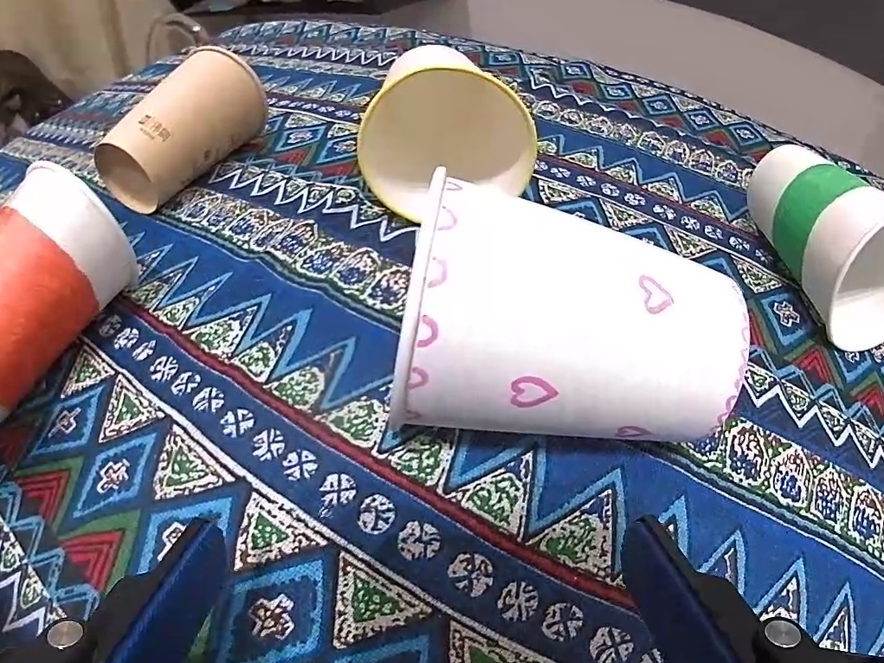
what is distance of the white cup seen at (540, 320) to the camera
about 4.6 inches
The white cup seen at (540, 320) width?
about 2.2 inches
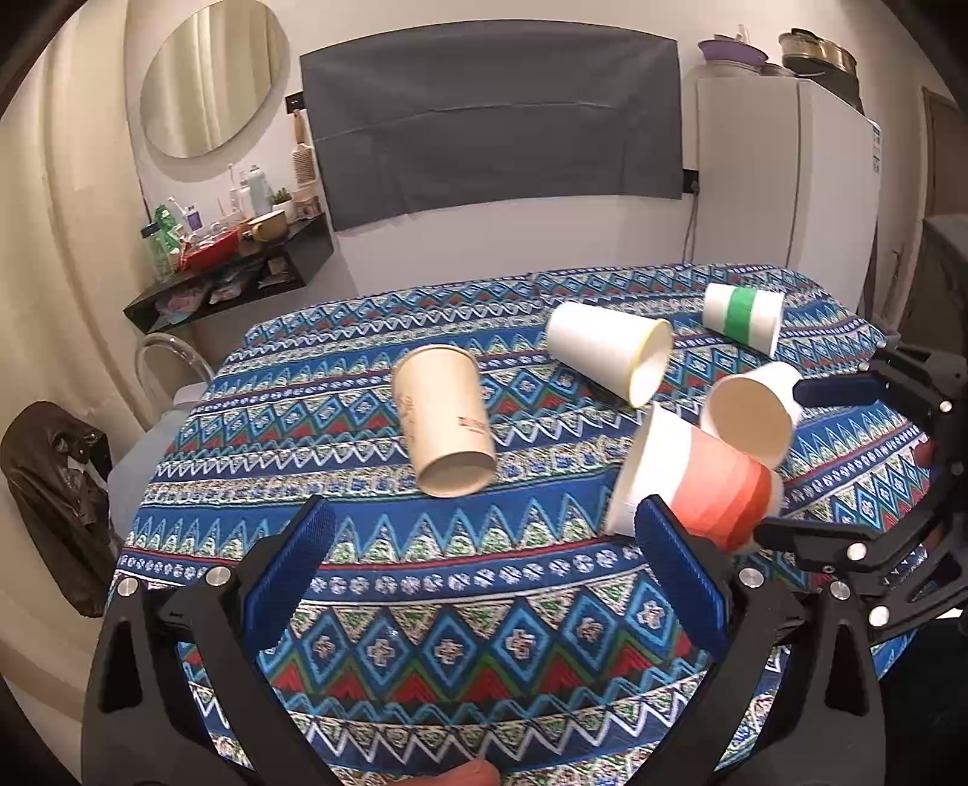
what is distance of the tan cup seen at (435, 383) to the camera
about 9.5 inches
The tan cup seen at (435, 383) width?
about 2.1 inches
